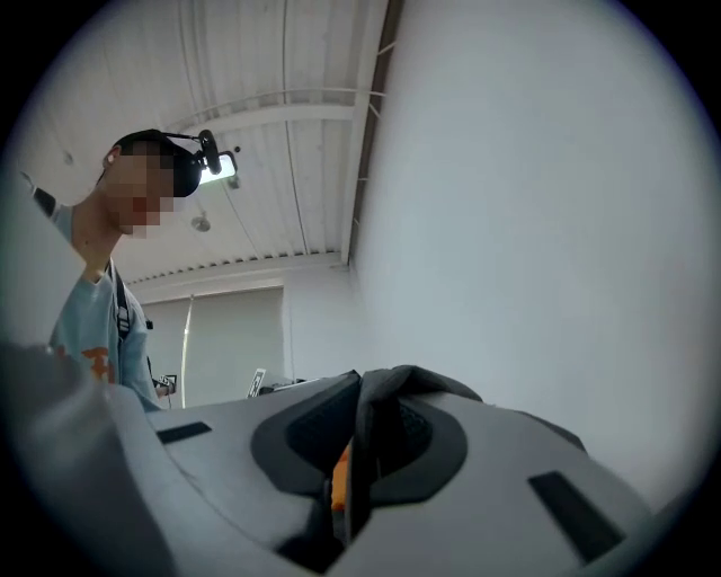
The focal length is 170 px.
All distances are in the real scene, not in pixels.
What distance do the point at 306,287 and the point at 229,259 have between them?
4.562ft

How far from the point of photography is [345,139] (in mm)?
1284

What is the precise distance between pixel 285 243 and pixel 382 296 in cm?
171.1

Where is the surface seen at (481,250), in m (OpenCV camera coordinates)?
(0.385, -0.128, 0.471)

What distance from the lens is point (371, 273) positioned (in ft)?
5.736

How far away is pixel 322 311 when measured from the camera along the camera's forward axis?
234.9 cm

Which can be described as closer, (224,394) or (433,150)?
(433,150)

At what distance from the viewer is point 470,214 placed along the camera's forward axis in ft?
1.617

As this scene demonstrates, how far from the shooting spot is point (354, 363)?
2074mm

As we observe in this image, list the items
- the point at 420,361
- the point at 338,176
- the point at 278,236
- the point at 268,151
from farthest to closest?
the point at 278,236 → the point at 338,176 → the point at 268,151 → the point at 420,361

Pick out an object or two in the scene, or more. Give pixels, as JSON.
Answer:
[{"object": "dark strap", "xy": [394, 388]}]

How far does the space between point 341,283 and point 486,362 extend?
2253mm

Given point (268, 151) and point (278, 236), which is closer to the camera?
point (268, 151)

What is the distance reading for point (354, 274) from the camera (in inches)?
101.94

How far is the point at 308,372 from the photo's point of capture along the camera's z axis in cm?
197.1

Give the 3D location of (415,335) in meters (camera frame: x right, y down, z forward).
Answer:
(0.319, 0.262, 0.963)

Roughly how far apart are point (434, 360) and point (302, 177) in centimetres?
197.4

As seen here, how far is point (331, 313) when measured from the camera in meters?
2.346
